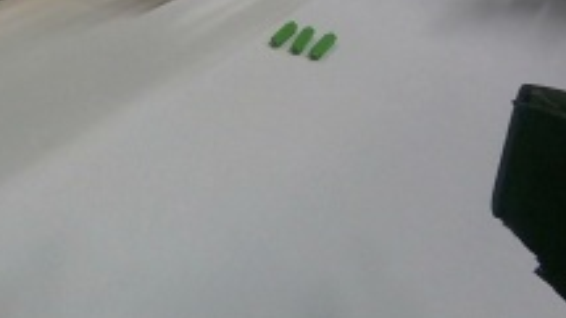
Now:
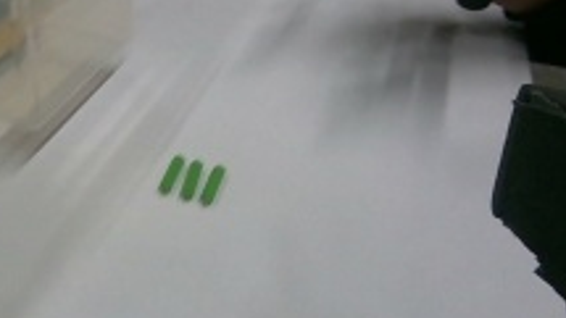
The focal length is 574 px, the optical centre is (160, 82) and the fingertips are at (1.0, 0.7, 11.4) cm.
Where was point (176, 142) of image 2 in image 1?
[292, 16]
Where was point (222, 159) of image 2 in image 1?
[334, 30]
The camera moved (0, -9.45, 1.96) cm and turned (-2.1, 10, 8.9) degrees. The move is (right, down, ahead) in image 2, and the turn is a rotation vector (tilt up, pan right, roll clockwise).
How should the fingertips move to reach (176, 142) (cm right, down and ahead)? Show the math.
In image 1: (292, 16)
Lens distortion: small
With the camera's turn undone = (292, 16) rotated by (2.1, -10, -8.9) degrees = (177, -15)
Disparity in y = -15 − 142 = -157 px
Pixels from centre = -15 − 82 = -97 px
Depth = (focal length × move down − pixels from centre × move ahead) / disparity = (574 × (-9.45) − (-97) × 1.96) / (-157) = (-5424.3 − (-190.12)) / (-157) = -5234.18 / (-157) = 33.3 cm
Right of the camera = (x − centre x) × depth / focal length = (176 − 160) × 33.3 / 574 = 0.9 cm
Down from the camera = (y − centre y) × depth / focal length = (142 − 82) × 33.3 / 574 = 3.5 cm
Offset = (right, down, depth) − fingertips = (0.9, 3.5, 33.3) − (1.0, 0.7, 11.4) = (-0.1, 2.8, 21.9) cm
Would the fingertips close on that exact spot? no
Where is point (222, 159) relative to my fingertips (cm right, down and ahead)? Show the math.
In image 1: (334, 30)
Lens distortion: small
With the camera's turn undone = (334, 30) rotated by (2.1, -10, -8.9) degrees = (219, -7)
Disparity in y = -7 − 159 = -166 px
Pixels from centre = -7 − 82 = -89 px
Depth = (focal length × move down − pixels from centre × move ahead) / disparity = (574 × (-9.45) − (-89) × 1.96) / (-166) = (-5424.3 − (-174.44)) / (-166) = -5249.86 / (-166) = 31.6 cm
Right of the camera = (x − centre x) × depth / focal length = (222 − 160) × 31.6 / 574 = 3.4 cm
Down from the camera = (y − centre y) × depth / focal length = (159 − 82) × 31.6 / 574 = 4.2 cm
Offset = (right, down, depth) − fingertips = (3.4, 4.2, 31.6) − (1.0, 0.7, 11.4) = (2.4, 3.5, 20.2) cm
Would the fingertips close on that exact spot? no
